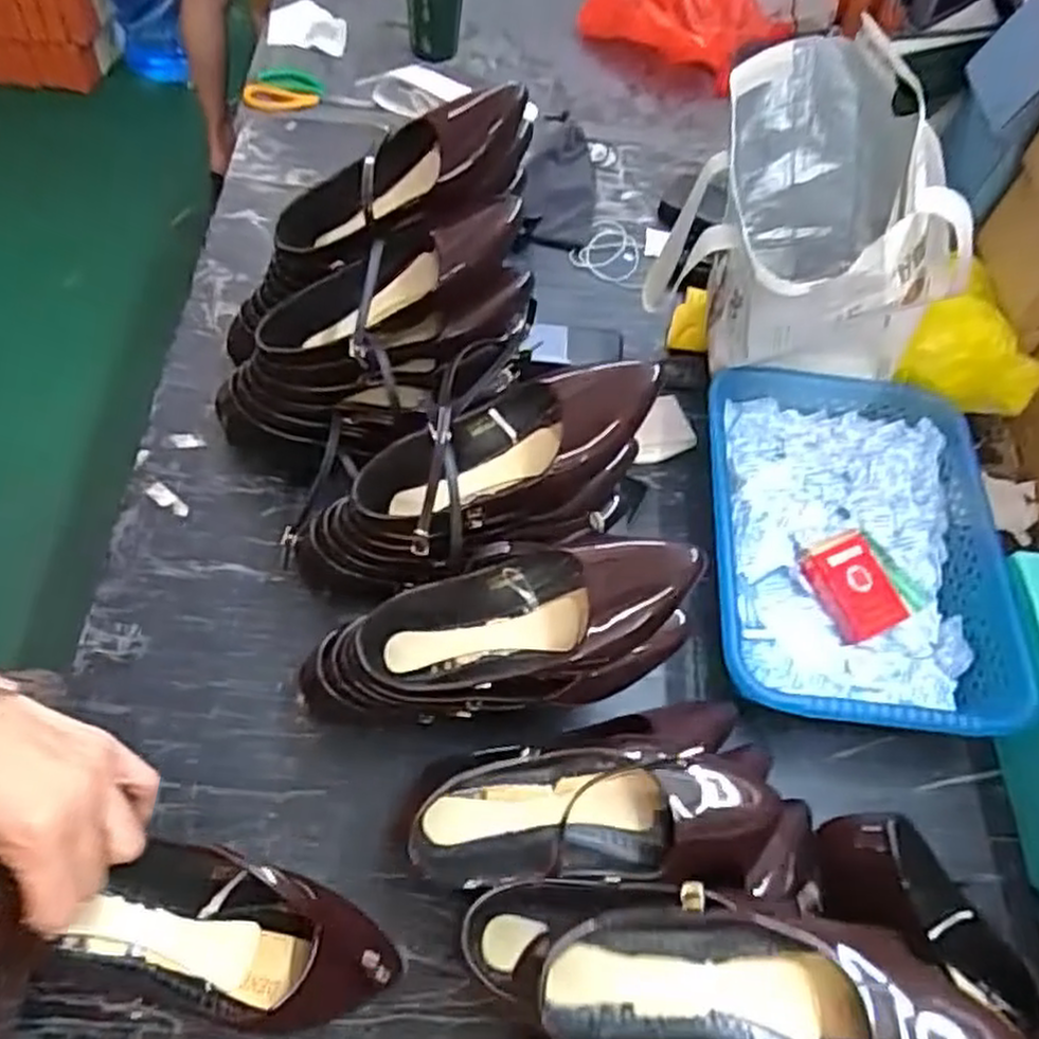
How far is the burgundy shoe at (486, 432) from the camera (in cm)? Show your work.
Opposite edges: (365, 516), (660, 368)
Actual span across the line of sight ≈ 24.4 cm
Span in pixels = √((660 − 365)² + (516 − 368)²) = 330 px
Focal length ≈ 800 px
Depth = focal length × actual span ÷ span in pixels = 800 × 24.4 ÷ 330 = 59.2 cm
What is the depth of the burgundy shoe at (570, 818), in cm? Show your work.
Opposite edges: (413, 818), (778, 816)
Actual span across the line of sight ≈ 23.5 cm
Span in pixels = √((778 − 413)² + (818 − 816)²) = 365 px
Depth = focal length × actual span ÷ span in pixels = 800 × 23.5 ÷ 365 = 51.5 cm
